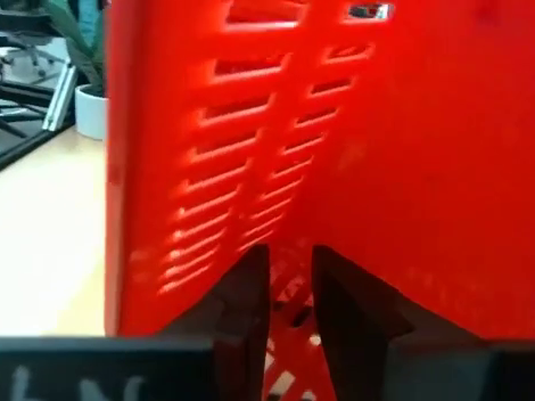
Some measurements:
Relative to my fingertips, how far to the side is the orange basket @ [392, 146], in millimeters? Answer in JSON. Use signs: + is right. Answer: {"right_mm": 39}
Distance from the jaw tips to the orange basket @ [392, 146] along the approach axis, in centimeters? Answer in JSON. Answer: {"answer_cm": 3.9}
